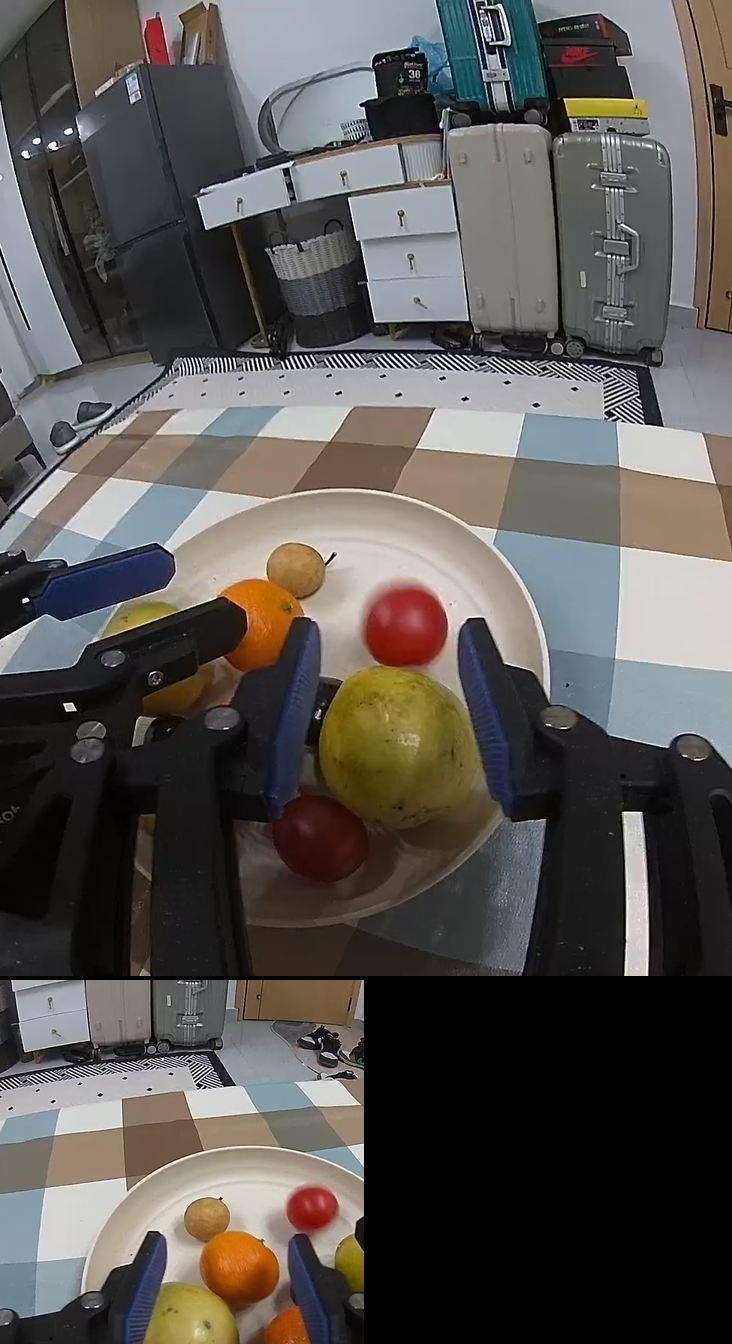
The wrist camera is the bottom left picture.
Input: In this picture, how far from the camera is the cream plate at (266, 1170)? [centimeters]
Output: About 27.0 centimeters
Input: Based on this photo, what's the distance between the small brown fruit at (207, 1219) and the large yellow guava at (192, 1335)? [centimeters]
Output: About 9.3 centimeters
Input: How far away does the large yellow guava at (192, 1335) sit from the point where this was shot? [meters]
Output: About 0.126 meters
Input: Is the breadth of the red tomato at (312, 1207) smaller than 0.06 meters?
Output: Yep
